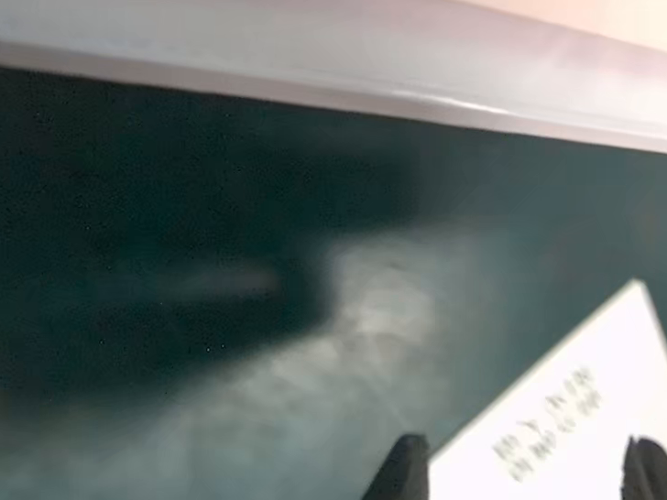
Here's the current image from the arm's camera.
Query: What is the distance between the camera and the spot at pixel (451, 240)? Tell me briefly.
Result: Estimated at 4.5 inches.
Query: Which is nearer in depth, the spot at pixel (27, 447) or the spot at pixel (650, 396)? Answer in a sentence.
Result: The spot at pixel (27, 447) sits closer.
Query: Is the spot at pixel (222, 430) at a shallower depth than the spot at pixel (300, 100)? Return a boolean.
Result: false
